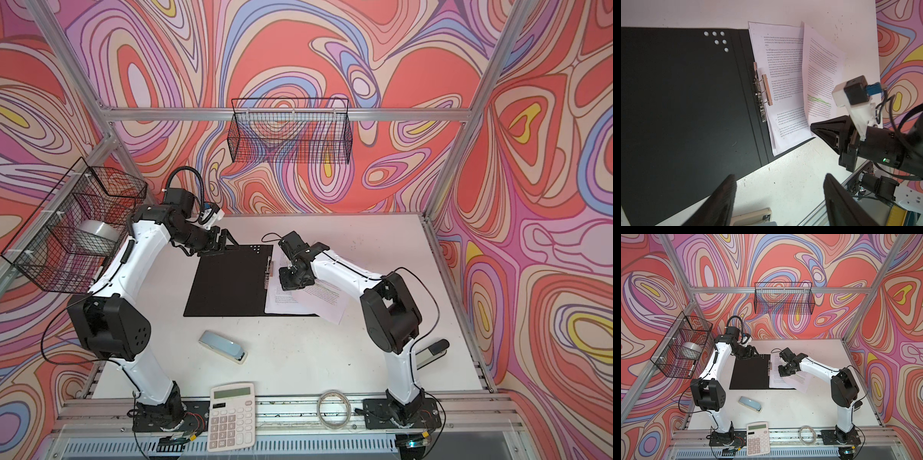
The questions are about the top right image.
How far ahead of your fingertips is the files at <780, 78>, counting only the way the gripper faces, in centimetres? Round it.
The files at <780, 78>: 28 centimetres.

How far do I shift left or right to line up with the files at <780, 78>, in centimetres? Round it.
About 1 centimetre right, I think.

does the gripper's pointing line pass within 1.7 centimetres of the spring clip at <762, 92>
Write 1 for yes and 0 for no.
0

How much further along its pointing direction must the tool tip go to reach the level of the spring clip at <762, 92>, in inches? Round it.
The spring clip at <762, 92>: 9 inches.

